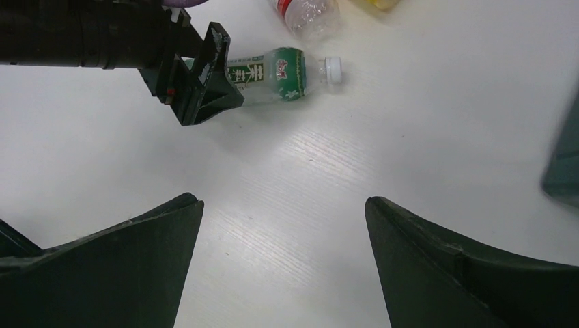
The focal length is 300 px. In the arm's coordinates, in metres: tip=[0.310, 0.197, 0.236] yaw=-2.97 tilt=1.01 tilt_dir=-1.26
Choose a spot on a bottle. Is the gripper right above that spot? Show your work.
Bottle: at (278, 76)
Spot straight below the gripper: (322, 199)
Offset right in the picture: about -0.045 m
Offset up in the picture: about 0.141 m
Picture right, in the arm's axes = (cos(yaw), sin(yaw)) = (cos(-2.97), sin(-2.97)) = (-0.985, -0.171)
Picture up, in the arm's axes = (-sin(yaw), cos(yaw)) = (0.171, -0.985)
Move = offset right * picture right + offset up * picture up = -0.045 * (-0.985, -0.171) + 0.141 * (0.171, -0.985) = (0.068, -0.131) m
Target = tip + move = (0.310, 0.197) + (0.068, -0.131) = (0.378, 0.066) m
Length of the move = sqrt(0.068^2 + (-0.131)^2) = 0.148 m
Lined up (within 0.02 m)? 0.148 >= 0.02, so no
